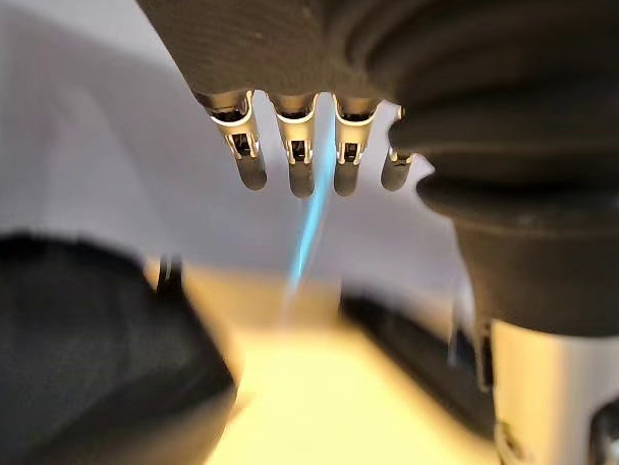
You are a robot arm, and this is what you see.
How far is the spot at [602, 416] from me, looking through this camera, in cm? Answer: 5.6
How far off is the spot at [90, 184] from whoever took this picture, in cm? Answer: 58.5
How far off is the spot at [300, 262] from whoever took this picture, in cm? Answer: 84.7
Which is closest to the camera between the spot at [479, 37] and the spot at [133, 364]? Answer: spot at [479, 37]
Is the spot at [55, 281] in excess of 45 cm from the lens? (Y/N) Answer: N
What's the distance from my viewpoint to the spot at [398, 130], in cm? Answer: 6.6
